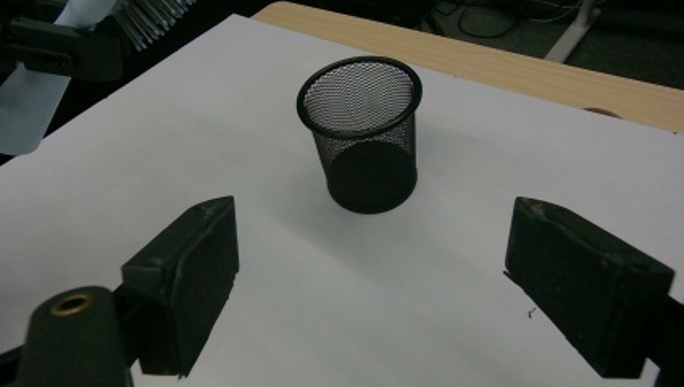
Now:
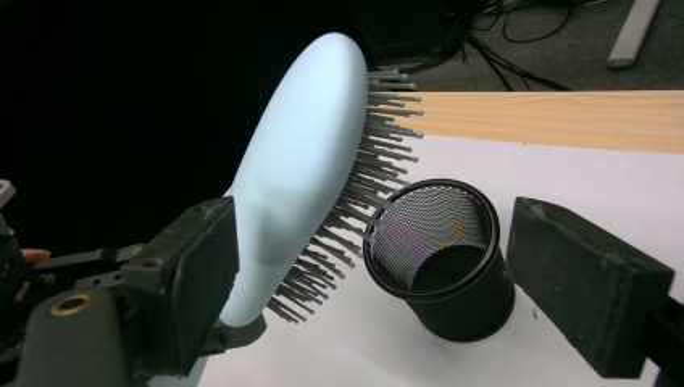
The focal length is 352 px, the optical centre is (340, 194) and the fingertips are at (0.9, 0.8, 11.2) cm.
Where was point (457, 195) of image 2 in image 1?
[396, 75]
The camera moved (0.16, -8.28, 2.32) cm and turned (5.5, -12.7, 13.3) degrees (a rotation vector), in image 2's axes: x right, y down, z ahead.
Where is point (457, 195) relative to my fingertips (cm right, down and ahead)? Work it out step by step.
Match in image 1: (396, 75)
Lens distortion: small
Corrected for the turn = (396, 75) rotated by (-5.5, 12.7, -13.3) degrees = (450, 87)
Disparity in y = 87 - 195 = -108 px
Pixels from centre = 87 - 194 = -107 px
Depth = (focal length * move down - pixels from centre * move ahead) / disparity = (352 * (-8.28) - (-107) * 2.32) / (-108) = (-2914.56 - (-248.24)) / (-108) = -2666.32 / (-108) = 24.7 cm
Right of the camera = (x - centre x) * depth / focal length = (457 - 340) * 24.7 / 352 = 8.2 cm
Down from the camera = (y - centre y) * depth / focal length = (195 - 194) * 24.7 / 352 = 0.1 cm
From the fingertips = (right, down, depth) - fingertips = (8.2, 0.1, 24.7) - (0.9, 0.8, 11.2) = (7.3, -0.7, 13.5) cm
Between the fingers? no
